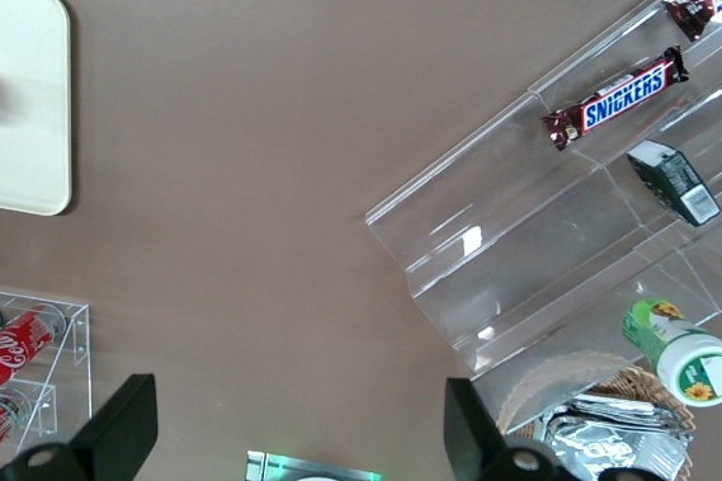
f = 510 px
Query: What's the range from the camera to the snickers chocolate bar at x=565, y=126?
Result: Roughly 50.6 centimetres.
